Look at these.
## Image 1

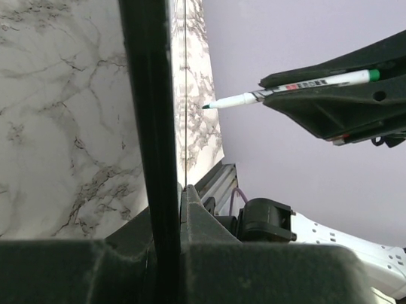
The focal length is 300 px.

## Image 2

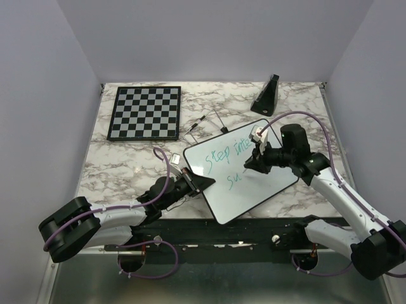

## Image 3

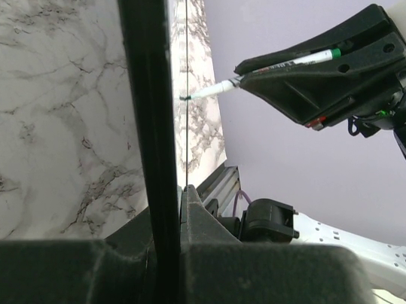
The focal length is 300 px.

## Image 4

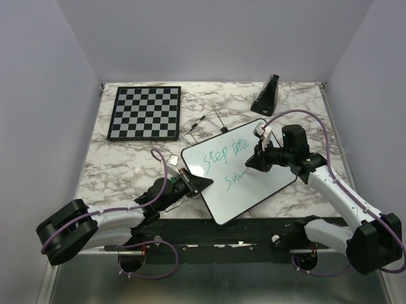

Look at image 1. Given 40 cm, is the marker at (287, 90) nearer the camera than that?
Yes.
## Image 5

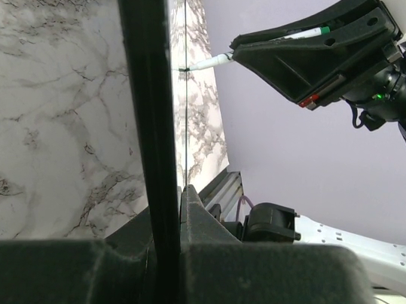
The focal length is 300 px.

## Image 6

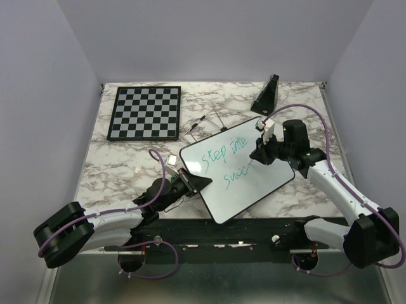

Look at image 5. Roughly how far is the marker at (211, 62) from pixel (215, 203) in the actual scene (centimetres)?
37.0 cm.
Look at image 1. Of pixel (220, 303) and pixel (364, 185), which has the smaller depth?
Pixel (220, 303).
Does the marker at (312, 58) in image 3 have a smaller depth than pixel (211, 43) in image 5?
Yes.
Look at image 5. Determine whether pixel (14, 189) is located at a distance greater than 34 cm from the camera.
No.
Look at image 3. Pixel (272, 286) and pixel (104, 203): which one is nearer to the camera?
Pixel (272, 286).
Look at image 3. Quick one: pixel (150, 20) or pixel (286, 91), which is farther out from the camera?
Pixel (286, 91).
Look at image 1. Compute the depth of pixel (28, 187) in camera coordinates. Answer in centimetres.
20.4 cm.
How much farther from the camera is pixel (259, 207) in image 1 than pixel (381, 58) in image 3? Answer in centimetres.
22.9 cm.
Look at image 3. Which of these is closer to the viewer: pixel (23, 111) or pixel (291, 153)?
Pixel (23, 111).
